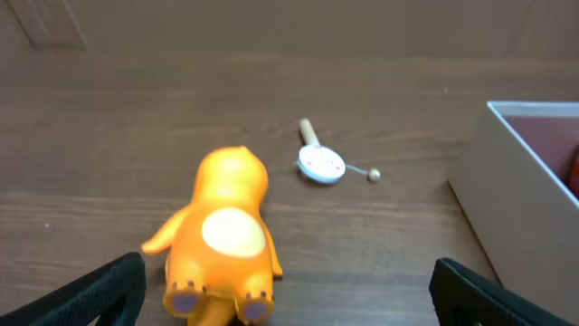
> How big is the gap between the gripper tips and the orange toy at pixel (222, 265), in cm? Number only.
7.8
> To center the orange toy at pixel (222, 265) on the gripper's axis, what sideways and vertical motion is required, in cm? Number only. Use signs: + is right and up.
-3.7, -4.9
